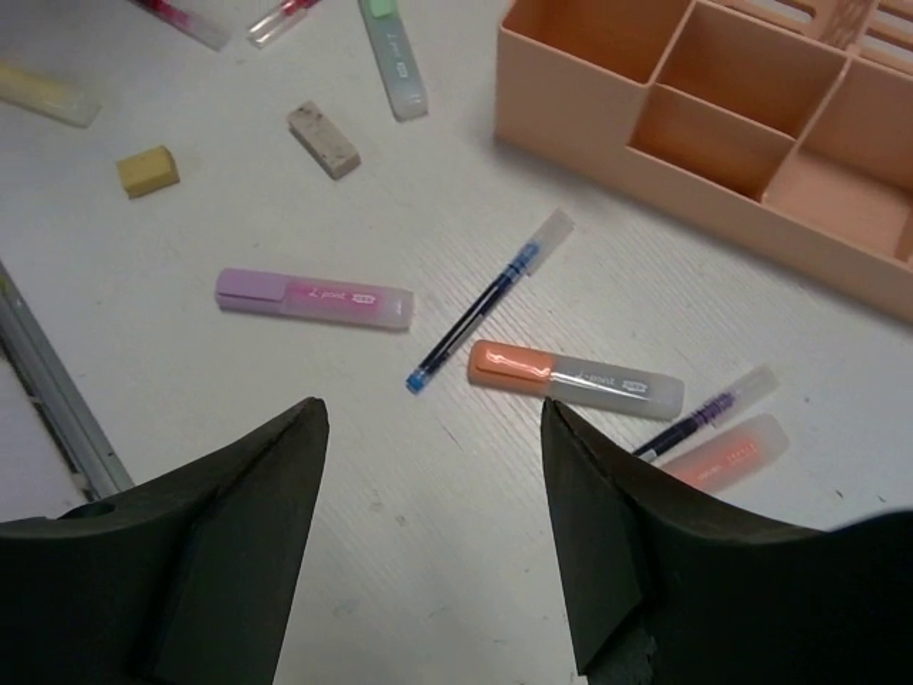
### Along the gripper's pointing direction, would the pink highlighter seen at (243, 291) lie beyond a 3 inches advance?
yes

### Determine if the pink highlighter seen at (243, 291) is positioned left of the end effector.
yes

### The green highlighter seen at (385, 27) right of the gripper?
no

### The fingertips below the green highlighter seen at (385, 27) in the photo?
yes

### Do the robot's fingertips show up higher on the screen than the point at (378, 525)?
yes

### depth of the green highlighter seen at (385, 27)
14.8 inches

